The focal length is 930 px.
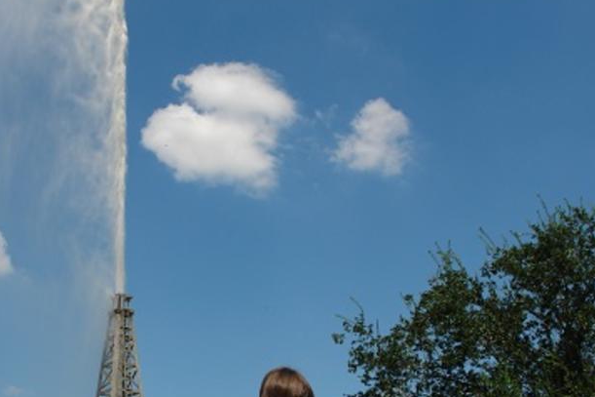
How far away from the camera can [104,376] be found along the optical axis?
42.5m

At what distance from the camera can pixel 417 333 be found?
27.2m

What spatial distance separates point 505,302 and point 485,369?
2.07 meters

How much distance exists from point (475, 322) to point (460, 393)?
2.05 m

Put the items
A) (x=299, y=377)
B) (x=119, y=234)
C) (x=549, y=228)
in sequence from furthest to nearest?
(x=119, y=234) > (x=549, y=228) > (x=299, y=377)

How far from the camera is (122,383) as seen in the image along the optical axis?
4250 centimetres

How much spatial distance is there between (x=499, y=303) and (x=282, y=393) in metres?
24.1

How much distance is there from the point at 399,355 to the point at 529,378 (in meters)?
3.59

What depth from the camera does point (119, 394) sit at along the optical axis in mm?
42359

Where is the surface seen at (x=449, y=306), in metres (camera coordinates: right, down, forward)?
(4.30, 3.11, 26.98)

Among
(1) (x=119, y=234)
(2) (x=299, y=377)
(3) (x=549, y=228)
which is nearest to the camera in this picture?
(2) (x=299, y=377)

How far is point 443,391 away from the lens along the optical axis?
26.9m

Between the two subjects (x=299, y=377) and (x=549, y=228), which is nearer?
(x=299, y=377)

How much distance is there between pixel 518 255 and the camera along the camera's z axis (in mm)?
27312

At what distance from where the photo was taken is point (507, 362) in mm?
25689

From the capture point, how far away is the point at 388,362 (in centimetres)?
2705

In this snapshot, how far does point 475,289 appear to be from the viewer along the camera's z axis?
27.5 metres

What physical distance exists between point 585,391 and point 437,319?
4742mm

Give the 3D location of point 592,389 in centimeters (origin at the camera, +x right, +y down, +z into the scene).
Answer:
(725, 475, 2365)

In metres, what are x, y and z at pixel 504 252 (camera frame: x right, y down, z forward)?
(5.98, 1.59, 27.74)

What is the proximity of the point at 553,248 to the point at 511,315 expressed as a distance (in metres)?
2.20

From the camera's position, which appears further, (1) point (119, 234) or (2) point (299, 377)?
(1) point (119, 234)
